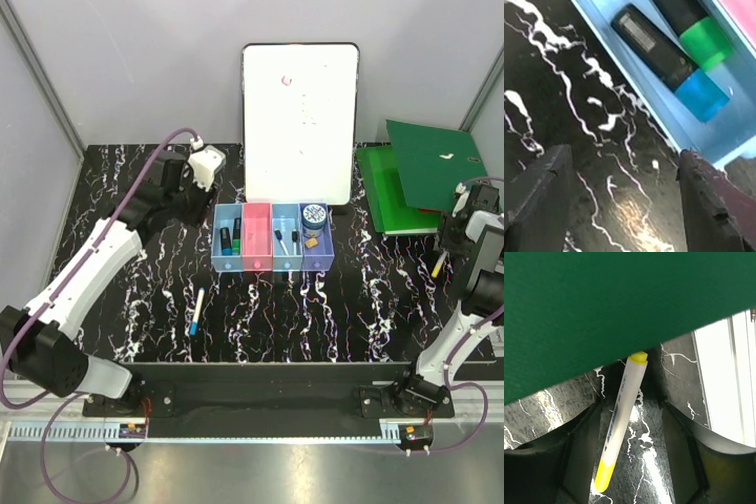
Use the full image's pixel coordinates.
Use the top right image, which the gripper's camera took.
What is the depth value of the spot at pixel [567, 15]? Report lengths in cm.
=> 38 centimeters
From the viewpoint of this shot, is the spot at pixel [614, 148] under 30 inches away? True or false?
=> True
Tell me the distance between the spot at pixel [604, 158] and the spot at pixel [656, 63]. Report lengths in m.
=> 0.09 meters
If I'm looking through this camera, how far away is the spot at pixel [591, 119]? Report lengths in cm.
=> 38 centimeters
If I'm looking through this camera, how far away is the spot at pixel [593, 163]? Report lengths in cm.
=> 38 centimeters
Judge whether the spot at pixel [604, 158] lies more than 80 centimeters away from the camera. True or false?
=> False
